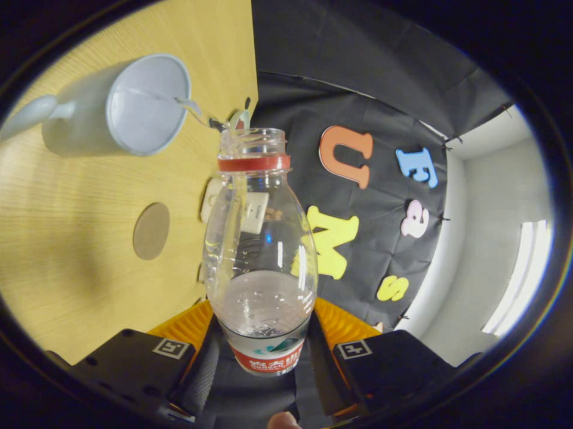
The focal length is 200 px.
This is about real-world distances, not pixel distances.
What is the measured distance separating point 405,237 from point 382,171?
1.508 feet

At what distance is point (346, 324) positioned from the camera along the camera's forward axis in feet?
0.307

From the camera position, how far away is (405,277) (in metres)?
1.031

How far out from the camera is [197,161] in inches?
16.61

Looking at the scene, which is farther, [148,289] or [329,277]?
[329,277]

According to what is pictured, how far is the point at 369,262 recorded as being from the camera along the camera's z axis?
93.9cm

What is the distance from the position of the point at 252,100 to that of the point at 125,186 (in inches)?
28.04

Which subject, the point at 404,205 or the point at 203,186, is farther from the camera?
the point at 404,205

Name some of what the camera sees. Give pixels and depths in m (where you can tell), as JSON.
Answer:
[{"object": "round coaster", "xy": [152, 230], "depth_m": 0.300}, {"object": "cup", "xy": [128, 108]}, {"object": "bottle", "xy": [259, 250], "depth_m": 0.082}, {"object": "small pale block", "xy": [254, 212], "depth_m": 0.082}, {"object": "table", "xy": [57, 238]}]

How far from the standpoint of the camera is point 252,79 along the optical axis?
0.600m

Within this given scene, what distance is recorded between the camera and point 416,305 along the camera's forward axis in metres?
1.134

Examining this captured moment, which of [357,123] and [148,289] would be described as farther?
[357,123]

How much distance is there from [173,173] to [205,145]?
151 mm

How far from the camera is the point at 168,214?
0.349 m

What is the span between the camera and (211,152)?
488 mm

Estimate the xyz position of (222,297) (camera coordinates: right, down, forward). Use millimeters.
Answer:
(-31, 47, 85)

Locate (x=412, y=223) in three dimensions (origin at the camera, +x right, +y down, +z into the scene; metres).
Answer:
(0.773, 0.050, 1.014)

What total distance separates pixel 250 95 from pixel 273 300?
84.9cm
